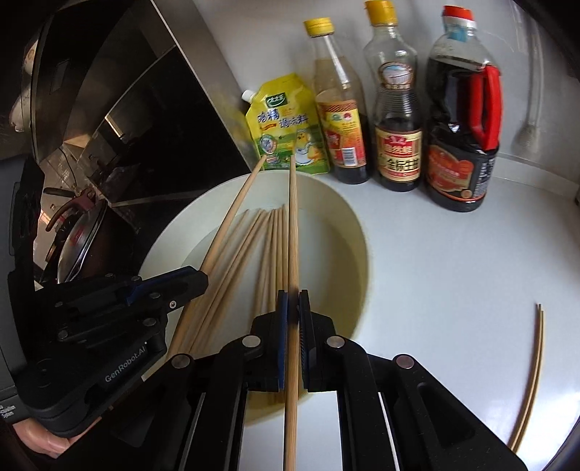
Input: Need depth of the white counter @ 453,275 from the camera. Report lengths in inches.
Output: 7.9 in, roughly.
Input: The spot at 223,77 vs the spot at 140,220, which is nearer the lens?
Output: The spot at 223,77, by the look of it.
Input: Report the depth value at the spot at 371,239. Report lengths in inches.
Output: I'd estimate 10.4 in.
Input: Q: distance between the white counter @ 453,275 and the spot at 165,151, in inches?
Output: approx 20.9 in
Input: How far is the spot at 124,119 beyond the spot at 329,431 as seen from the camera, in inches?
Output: It's 6.6 in farther away.
